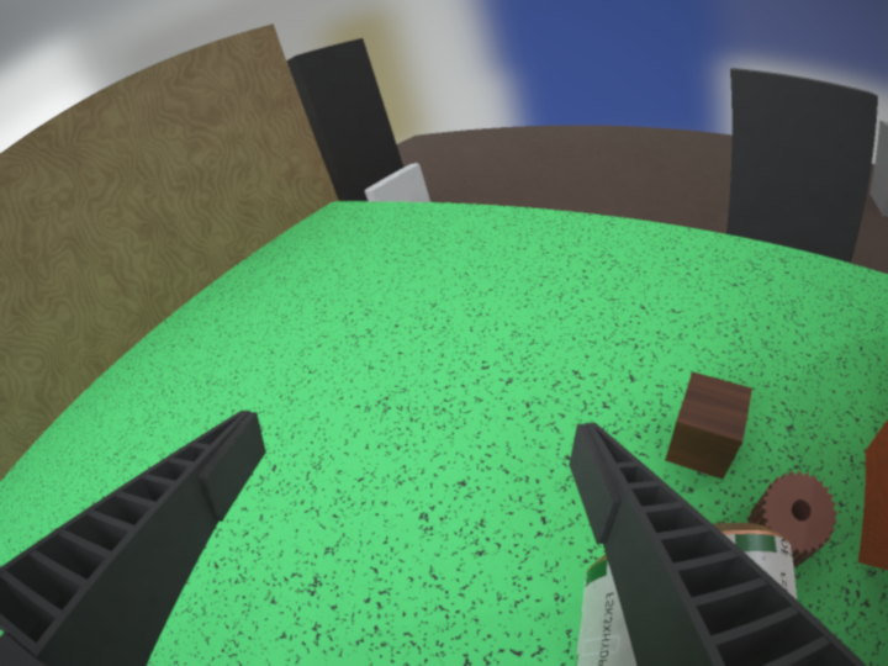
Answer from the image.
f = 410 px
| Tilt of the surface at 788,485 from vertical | 89° |
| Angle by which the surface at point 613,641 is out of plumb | 42° |
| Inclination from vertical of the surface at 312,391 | 90° |
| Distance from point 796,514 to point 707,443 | 5.3 cm |
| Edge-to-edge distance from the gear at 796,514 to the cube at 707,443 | 1.9 cm |
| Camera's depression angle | 37° |
